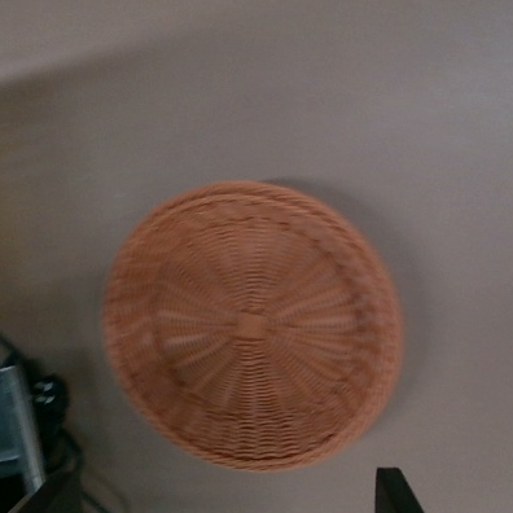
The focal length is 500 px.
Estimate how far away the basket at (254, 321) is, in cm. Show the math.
Physical size: about 28.9 cm
Edge pixels: (145, 218), (360, 433)
Size in pixels = sqrt((360 - 145)^2 + (433 - 218)^2) = 304 px
Depth = focal length * physical size / size in pixels = 500 * 28.9 / 304 = 47.5 cm
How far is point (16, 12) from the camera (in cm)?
47.9
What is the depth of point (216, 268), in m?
0.509
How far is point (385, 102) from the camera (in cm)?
45.8
